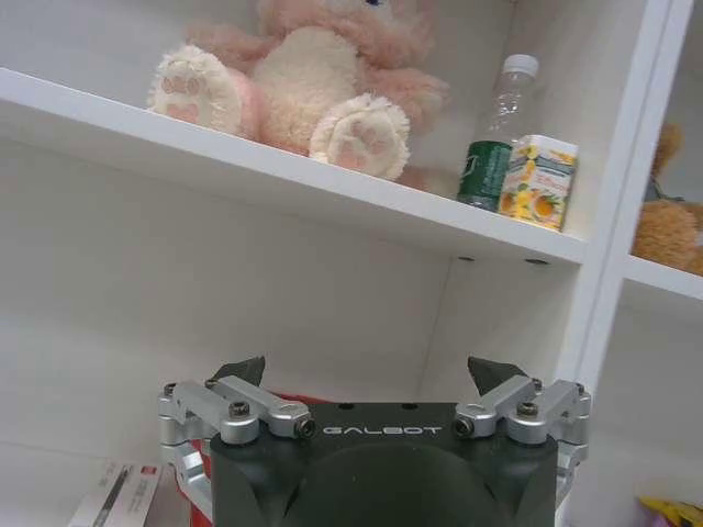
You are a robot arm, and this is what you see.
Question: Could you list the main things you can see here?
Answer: Plush toys, a bottle, a carton, shelves, a gripper

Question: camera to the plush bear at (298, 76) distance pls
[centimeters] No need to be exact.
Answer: 37

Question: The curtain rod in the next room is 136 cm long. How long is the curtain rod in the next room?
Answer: 136 cm

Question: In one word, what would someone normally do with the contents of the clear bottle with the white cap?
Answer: Drink

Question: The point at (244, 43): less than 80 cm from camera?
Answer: Yep

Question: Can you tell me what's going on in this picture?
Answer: A robot gripper is facing a white shelving unit. The upper shelf holds a pink and cream stuffed animal beside a clear bottle and a small carton with fruit printed on it. Part of a brown plush toy shows in the next section, and a few partly hidden items sit lower down.

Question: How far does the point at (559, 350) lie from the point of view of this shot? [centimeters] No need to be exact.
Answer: 32

